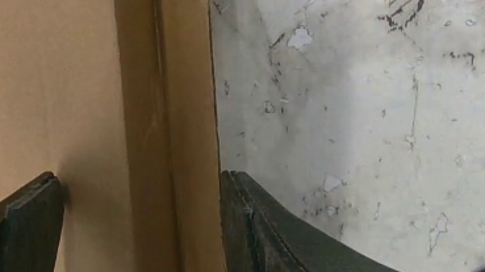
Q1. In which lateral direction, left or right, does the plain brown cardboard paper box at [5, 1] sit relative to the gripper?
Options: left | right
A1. left

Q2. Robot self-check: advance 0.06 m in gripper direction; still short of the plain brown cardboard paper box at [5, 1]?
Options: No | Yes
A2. No

